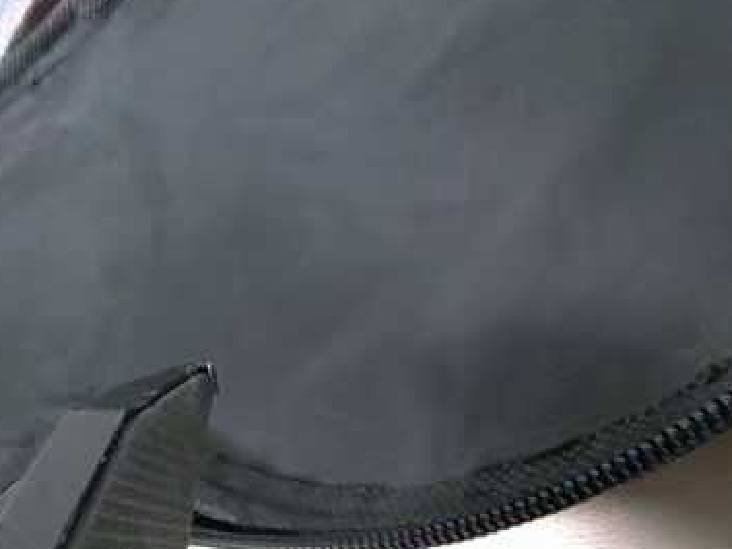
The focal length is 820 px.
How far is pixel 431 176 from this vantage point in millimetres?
121

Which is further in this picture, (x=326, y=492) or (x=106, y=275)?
(x=106, y=275)

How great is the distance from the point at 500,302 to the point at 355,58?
56 millimetres

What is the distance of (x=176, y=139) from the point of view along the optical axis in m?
0.17

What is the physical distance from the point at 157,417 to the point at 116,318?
3.39 inches

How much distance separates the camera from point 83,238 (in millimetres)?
179

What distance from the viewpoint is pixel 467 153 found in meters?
0.12

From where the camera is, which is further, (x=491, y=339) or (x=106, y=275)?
(x=106, y=275)

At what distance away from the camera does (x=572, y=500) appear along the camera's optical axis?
98 millimetres

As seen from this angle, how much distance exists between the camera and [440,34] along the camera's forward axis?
0.425ft

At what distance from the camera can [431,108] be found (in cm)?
12.6

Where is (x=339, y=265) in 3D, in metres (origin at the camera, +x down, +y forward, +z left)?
(-0.001, 0.128, 0.004)

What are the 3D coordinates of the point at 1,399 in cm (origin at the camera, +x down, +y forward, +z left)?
(2.8, 18.0, 8.1)

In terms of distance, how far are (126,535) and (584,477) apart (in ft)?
0.17

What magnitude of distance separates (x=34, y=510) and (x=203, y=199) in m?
0.10

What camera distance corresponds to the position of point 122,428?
0.08 m

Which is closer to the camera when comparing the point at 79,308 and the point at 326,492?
the point at 326,492

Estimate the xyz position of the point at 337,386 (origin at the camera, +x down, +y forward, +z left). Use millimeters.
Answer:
(17, 120, 4)

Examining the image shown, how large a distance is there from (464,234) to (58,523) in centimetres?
6.8

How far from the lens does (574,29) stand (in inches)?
4.48
